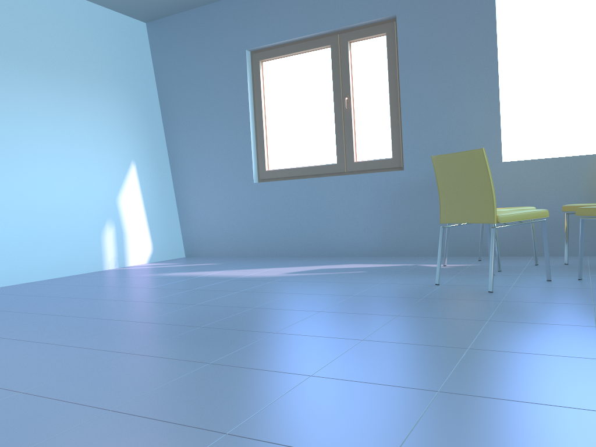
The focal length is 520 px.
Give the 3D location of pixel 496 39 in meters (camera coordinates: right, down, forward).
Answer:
(1.48, -1.37, 3.84)

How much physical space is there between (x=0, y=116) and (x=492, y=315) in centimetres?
374

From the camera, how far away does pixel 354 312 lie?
222 centimetres

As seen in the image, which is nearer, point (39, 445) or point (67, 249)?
point (39, 445)

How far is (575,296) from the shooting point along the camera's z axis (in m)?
2.30

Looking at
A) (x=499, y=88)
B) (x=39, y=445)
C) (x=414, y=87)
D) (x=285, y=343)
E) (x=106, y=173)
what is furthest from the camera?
(x=106, y=173)

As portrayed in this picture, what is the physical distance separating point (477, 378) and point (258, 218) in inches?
147

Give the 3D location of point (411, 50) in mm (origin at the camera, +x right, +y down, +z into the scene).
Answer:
(915, -1387, 4149)

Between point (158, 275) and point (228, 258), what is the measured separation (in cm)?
110

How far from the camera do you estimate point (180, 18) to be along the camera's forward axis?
17.3ft

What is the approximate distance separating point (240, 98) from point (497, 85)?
2332 millimetres

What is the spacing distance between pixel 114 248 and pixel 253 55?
2223 mm

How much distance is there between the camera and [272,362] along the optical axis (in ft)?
5.16

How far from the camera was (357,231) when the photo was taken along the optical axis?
4.47 meters

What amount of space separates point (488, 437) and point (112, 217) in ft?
13.8

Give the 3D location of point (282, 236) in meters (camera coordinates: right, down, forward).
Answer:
(-0.14, 0.12, 4.83)

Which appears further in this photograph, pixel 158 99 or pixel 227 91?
pixel 158 99

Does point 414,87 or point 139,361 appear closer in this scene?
point 139,361

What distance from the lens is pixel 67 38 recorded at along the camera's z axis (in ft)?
15.0

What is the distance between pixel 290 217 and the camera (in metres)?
4.78

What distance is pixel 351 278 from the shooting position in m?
3.22

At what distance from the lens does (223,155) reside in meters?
5.10

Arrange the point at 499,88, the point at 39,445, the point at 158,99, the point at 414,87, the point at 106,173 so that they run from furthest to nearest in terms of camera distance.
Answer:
the point at 158,99 > the point at 106,173 > the point at 414,87 > the point at 499,88 > the point at 39,445
